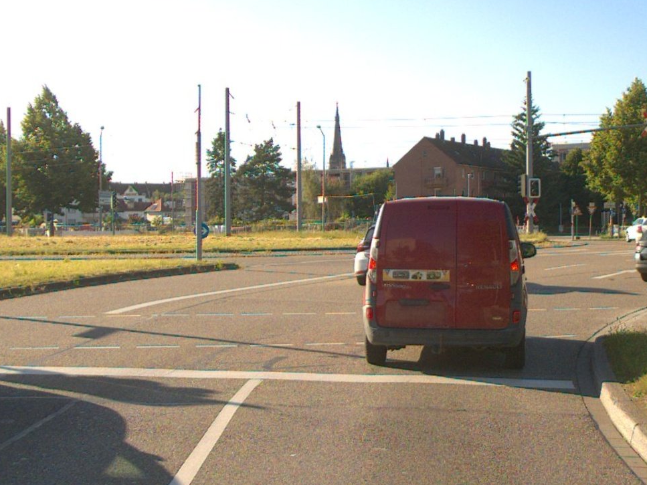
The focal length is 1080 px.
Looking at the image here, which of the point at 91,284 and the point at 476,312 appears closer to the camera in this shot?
the point at 476,312

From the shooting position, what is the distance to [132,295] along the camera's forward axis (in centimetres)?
2101

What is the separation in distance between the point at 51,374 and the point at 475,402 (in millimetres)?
4222

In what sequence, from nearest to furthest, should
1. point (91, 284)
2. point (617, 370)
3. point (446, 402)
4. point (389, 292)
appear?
1. point (446, 402)
2. point (617, 370)
3. point (389, 292)
4. point (91, 284)

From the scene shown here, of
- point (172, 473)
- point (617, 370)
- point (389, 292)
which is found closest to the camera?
point (172, 473)

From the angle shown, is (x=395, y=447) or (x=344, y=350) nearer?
(x=395, y=447)

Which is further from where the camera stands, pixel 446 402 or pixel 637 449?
pixel 446 402

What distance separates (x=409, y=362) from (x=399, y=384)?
1603 mm

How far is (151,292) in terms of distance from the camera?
70.8 feet

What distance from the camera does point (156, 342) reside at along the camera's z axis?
13286 mm

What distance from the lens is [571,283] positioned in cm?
2494

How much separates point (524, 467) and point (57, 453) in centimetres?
306

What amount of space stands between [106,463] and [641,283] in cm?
1961

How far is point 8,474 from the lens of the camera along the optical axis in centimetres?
663

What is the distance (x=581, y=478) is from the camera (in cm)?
660

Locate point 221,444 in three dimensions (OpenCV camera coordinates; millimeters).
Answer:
(-693, 1316, 7460)

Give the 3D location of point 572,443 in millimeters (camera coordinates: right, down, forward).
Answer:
(1745, 1346, 7517)

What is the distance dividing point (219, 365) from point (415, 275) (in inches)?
89.4

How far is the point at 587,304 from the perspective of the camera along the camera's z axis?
19.6 meters

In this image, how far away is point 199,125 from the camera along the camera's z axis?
3063 centimetres

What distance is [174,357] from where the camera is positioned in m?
11.8

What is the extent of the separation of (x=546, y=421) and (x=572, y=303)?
37.8 feet

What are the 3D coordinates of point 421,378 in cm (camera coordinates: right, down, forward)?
(95, 126, 1048)
